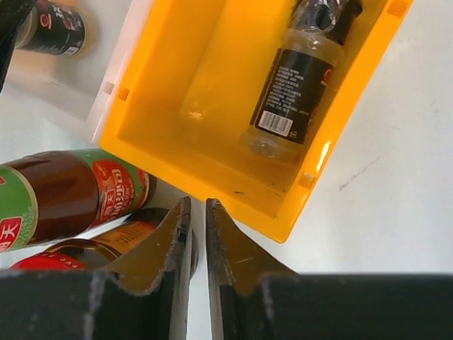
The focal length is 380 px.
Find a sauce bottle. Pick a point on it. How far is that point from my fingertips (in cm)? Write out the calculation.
Where the fingertips would meet: at (198, 206), depth: about 14.9 cm
Sauce bottle: at (39, 199), depth: about 17.8 cm
Forward = object depth - fingertip depth = 17.8 - 14.9 = 2.9 cm
Right of the fingertips: about -7.6 cm
Down from the fingertips: about 0.0 cm
Total distance = sqrt(forward^2 + right^2 + down^2) = sqrt(2.9^2 + (-7.6)^2 + 0.0^2) = 8.1 cm
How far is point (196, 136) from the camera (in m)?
0.281
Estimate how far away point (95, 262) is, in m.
0.176
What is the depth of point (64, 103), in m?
0.240
